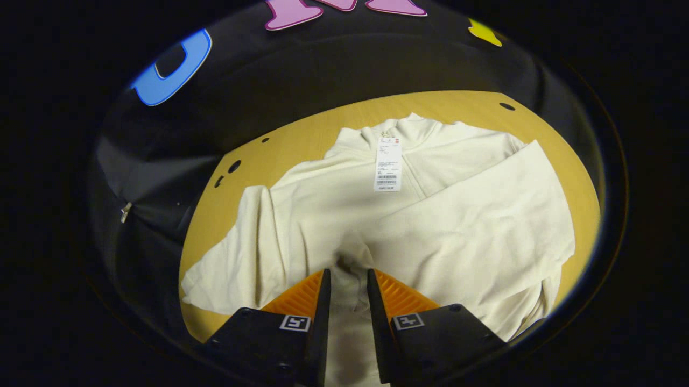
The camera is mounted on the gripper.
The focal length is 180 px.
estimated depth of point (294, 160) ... 34.6 centimetres
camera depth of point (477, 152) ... 21.6 centimetres
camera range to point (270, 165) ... 36.6 centimetres
